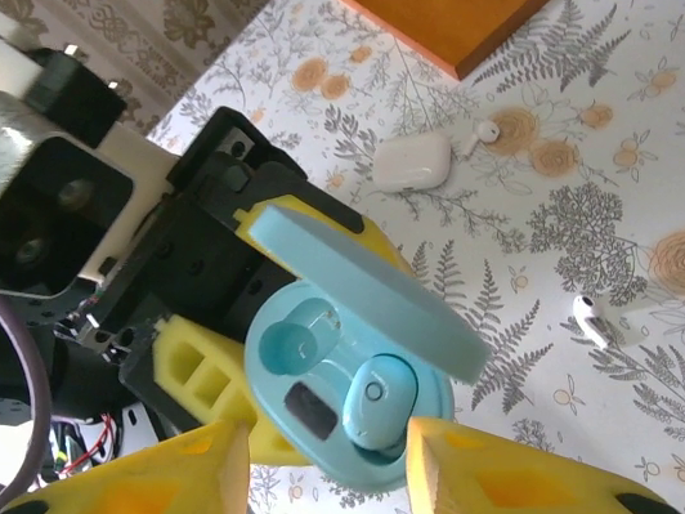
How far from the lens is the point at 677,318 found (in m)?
0.280

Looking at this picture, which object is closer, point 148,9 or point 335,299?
point 335,299

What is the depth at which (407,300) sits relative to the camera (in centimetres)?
8.9

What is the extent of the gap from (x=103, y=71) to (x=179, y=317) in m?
0.559

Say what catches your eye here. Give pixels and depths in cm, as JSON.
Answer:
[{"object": "table", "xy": [679, 97], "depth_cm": 32.4}, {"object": "closed white case", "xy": [412, 161], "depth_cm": 37.5}]

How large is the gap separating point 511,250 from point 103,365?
336 millimetres

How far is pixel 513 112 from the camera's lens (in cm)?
37.5

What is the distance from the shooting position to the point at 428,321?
89 mm

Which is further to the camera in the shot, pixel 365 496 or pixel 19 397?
pixel 19 397

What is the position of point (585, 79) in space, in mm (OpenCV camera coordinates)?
(171, -126, 358)

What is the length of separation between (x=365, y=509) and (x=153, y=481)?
0.912 ft

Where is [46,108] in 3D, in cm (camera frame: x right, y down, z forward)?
(-7.1, -3.6, 11.7)

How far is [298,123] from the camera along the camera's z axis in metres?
0.475

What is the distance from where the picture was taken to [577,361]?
0.294 m

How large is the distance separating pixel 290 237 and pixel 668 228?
28.2 centimetres

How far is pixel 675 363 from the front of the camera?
0.272 metres

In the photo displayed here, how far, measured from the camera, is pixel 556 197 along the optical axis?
335mm
